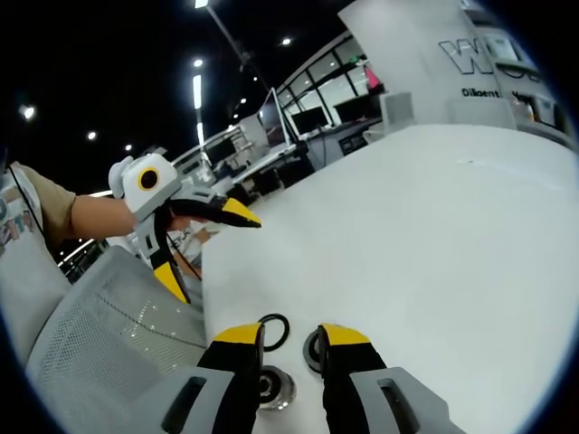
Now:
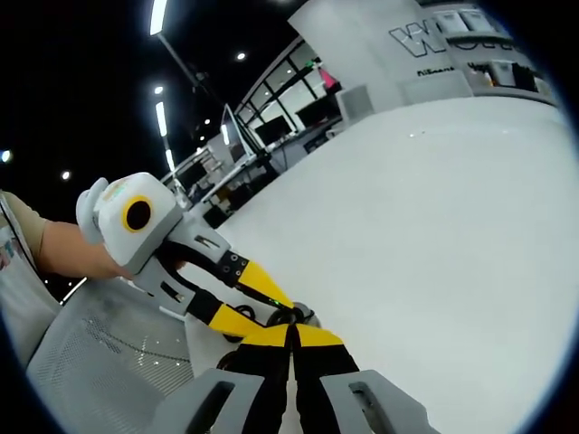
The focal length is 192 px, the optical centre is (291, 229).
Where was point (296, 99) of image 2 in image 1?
[336, 92]
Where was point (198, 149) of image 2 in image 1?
[230, 126]
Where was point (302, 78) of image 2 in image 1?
[345, 72]
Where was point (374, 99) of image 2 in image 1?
[417, 110]
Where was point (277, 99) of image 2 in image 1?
[317, 89]
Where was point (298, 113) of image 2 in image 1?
[336, 107]
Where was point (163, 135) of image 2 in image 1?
[196, 107]
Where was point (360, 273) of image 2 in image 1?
[400, 303]
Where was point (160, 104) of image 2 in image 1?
[198, 77]
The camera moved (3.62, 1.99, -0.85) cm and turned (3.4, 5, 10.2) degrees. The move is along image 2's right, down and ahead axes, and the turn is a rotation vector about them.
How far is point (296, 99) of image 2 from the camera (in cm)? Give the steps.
In image 1: (336, 92)
Lens distortion: too large to triangulate
Depth ≈ 298.7 cm
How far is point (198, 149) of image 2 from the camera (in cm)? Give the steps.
In image 1: (230, 126)
Lens distortion: too large to triangulate
Depth ≈ 415.9 cm
